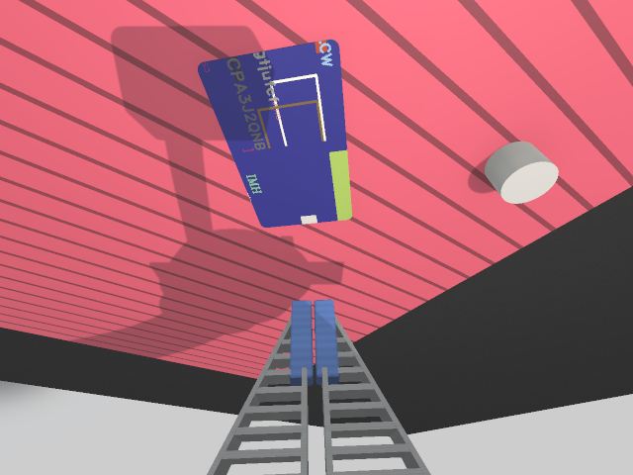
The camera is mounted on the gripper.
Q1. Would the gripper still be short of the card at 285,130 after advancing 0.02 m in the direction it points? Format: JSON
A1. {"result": true}

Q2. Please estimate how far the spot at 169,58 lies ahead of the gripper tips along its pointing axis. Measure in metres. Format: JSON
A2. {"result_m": 0.062}

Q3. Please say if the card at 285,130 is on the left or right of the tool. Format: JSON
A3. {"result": "left"}

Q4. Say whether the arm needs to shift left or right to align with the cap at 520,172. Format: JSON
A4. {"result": "right"}

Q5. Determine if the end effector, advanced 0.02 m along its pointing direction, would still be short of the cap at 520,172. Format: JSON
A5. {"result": true}

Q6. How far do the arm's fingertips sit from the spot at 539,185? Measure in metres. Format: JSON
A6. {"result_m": 0.110}

